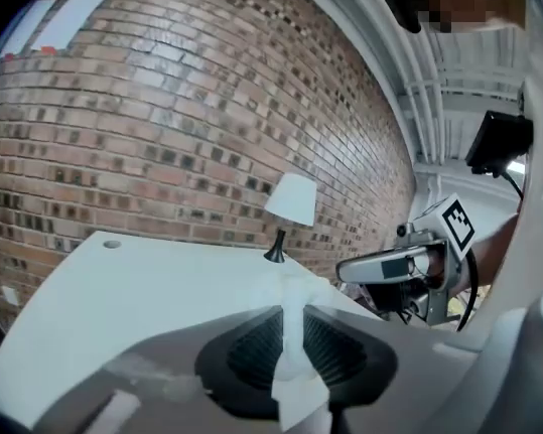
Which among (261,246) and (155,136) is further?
(261,246)

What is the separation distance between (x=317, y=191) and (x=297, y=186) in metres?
0.35

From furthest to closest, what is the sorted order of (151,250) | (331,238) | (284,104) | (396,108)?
(396,108)
(331,238)
(284,104)
(151,250)

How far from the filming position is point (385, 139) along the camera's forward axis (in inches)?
47.26

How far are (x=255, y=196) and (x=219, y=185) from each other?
165mm

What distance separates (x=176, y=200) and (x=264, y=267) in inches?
15.84

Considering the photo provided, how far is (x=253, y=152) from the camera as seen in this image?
0.62m

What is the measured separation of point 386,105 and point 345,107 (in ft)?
2.65

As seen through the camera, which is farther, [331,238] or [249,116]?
[331,238]

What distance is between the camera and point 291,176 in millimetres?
573

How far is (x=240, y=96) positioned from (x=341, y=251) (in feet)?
4.00

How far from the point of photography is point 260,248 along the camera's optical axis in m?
0.75

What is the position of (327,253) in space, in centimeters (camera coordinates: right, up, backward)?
(41.9, -27.0, -106.6)

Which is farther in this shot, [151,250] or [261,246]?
[261,246]

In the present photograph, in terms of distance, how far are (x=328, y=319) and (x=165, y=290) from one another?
0.34 m

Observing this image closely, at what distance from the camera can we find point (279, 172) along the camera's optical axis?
709 mm

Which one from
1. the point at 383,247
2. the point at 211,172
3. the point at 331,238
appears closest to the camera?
the point at 211,172

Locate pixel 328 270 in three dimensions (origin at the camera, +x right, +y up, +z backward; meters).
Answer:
(0.463, -0.433, -1.136)

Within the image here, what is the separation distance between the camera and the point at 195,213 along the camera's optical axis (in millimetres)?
562

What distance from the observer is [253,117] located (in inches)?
22.86

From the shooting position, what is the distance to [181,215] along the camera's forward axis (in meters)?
0.54

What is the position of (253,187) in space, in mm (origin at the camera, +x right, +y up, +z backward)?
(-79, 127, -660)

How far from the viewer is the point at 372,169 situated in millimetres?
1160
